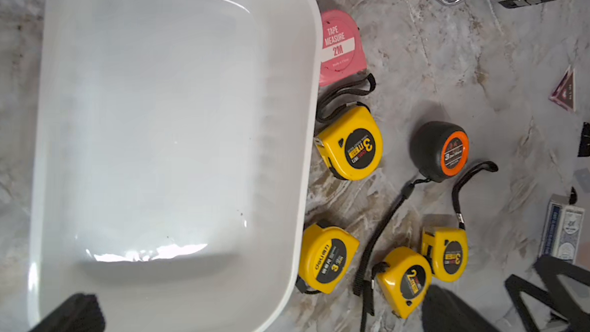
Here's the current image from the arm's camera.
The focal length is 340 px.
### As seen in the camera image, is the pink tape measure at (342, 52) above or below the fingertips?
above

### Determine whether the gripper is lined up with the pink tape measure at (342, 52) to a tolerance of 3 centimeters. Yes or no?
no

